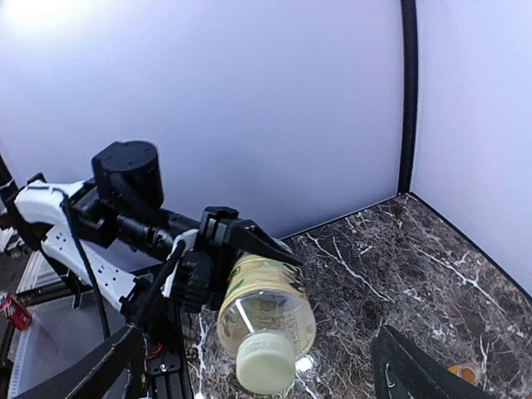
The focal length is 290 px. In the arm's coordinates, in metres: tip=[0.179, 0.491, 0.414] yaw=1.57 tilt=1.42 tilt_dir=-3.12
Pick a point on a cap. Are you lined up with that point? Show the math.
Cap: pixel (267, 355)
Going straight down, the gripper lands at: (273, 383)
Gap right in the picture ≈ -0.001 m
Gap up in the picture ≈ 0.011 m
Picture right, in the arm's axes = (cos(yaw), sin(yaw)) = (cos(1.57), sin(1.57)) = (0.001, 1.000)
Picture up, in the arm's axes = (-sin(yaw), cos(yaw)) = (-1.000, 0.001)
Move = gap right × picture right + gap up × picture up = -0.001 × (0.001, 1.000) + 0.011 × (-1.000, 0.001) = (-0.011, -0.001) m
New position = tip + move = (0.179, 0.491) + (-0.011, -0.001) = (0.168, 0.490) m
Length of the move = √((-0.011)² + (-0.001)²) = 0.011 m
Lined up (within 0.02 m)? 0.011 < 0.02, so yes
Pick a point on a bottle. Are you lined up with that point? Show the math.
Bottle: pixel (267, 323)
Going straight down, the gripper lands at: (273, 383)
Gap right in the picture ≈ -0.003 m
Gap up in the picture ≈ 0.038 m
Picture right, in the arm's axes = (cos(yaw), sin(yaw)) = (cos(1.57), sin(1.57)) = (0.001, 1.000)
Picture up, in the arm's axes = (-sin(yaw), cos(yaw)) = (-1.000, 0.001)
Move = gap right × picture right + gap up × picture up = -0.003 × (0.001, 1.000) + 0.038 × (-1.000, 0.001) = (-0.038, -0.003) m
New position = tip + move = (0.179, 0.491) + (-0.038, -0.003) = (0.141, 0.488) m
Length of the move = √((-0.038)² + (-0.003)²) = 0.038 m
Lined up (within 0.02 m)? 0.038 ≥ 0.02, so no
